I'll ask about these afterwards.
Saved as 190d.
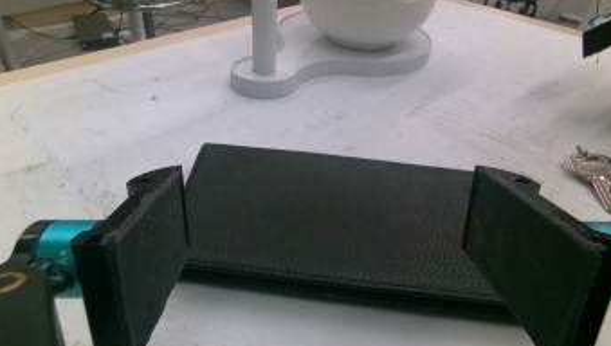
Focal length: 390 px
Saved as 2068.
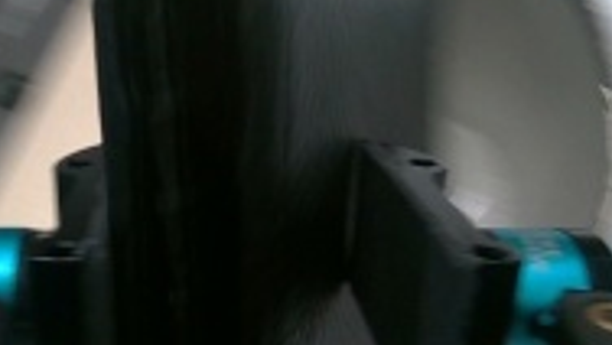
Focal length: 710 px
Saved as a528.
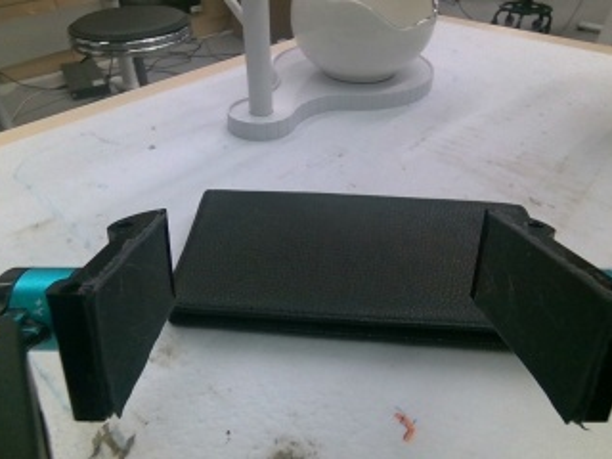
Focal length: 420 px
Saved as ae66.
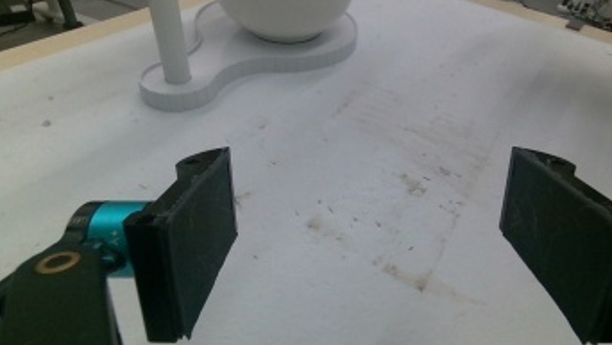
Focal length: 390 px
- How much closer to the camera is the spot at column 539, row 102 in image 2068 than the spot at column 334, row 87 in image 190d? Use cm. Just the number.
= 12.2
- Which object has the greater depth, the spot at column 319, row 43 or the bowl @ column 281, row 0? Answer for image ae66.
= spot at column 319, row 43
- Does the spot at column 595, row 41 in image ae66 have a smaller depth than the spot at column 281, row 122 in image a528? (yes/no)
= No
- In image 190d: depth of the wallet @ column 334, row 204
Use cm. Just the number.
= 20.7
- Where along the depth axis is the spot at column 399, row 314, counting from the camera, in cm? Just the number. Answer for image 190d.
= 17.8
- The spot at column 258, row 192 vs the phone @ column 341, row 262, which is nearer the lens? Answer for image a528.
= phone @ column 341, row 262
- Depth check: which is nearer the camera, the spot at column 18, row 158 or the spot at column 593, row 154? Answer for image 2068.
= spot at column 593, row 154
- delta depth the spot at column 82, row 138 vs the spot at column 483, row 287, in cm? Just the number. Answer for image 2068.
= 25.4
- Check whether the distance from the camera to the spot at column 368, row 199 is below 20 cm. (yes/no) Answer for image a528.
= No
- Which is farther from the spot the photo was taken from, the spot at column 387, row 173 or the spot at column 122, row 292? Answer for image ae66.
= spot at column 387, row 173
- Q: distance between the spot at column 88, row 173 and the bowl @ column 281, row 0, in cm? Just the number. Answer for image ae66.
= 19.5
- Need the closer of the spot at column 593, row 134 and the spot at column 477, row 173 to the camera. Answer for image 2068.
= spot at column 593, row 134
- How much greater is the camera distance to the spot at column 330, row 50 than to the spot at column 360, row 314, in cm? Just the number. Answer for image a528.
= 18.5
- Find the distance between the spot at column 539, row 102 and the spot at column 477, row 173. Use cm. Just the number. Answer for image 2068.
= 3.7
